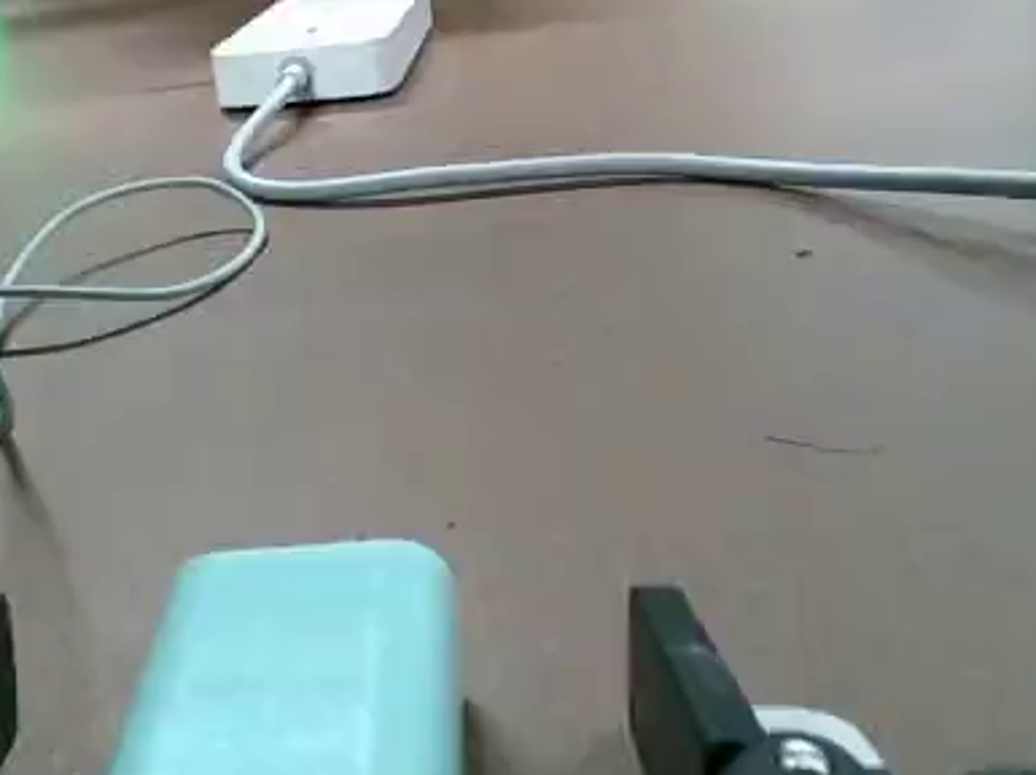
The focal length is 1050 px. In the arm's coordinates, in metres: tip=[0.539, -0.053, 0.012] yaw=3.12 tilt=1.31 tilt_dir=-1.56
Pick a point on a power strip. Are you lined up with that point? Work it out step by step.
Power strip: pixel (361, 36)
Where the gripper would land if it went straight down: (328, 600)
Error right in the image ≈ 0.000 m
Error up in the image ≈ 0.353 m
Image right, in the arm's axes = (cos(yaw), sin(yaw)) = (cos(3.12), sin(3.12)) = (-1.000, 0.022)
Image up, in the arm's axes = (-sin(yaw), cos(yaw)) = (-0.022, -1.000)
Move = error right × image right + error up × image up = 0.000 × (-1.000, 0.022) + 0.353 × (-0.022, -1.000) = (-0.008, -0.353) m
Target = tip + move = (0.539, -0.053) + (-0.008, -0.353) = (0.531, -0.406) m
Length of the move = √((-0.008)² + (-0.353)²) = 0.353 m
Lined up (within 0.02 m)? 0.353 ≥ 0.02, so no
